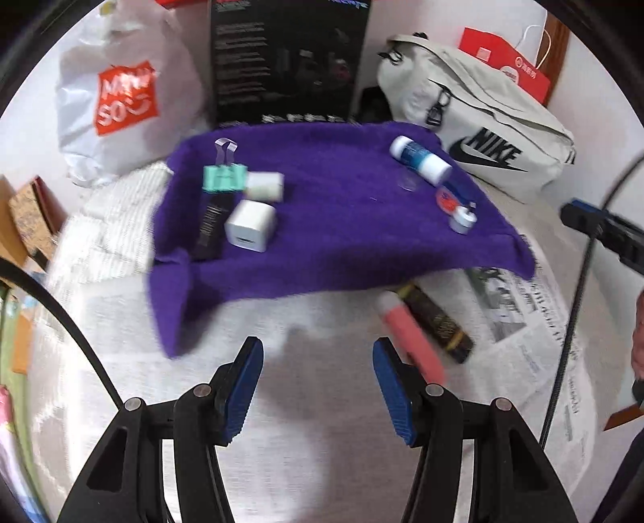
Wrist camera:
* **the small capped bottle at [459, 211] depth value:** 217 mm
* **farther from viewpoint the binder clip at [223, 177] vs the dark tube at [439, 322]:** the binder clip
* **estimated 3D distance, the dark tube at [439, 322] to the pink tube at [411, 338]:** 31 mm
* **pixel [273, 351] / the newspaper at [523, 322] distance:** 241 mm
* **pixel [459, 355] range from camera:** 157 mm
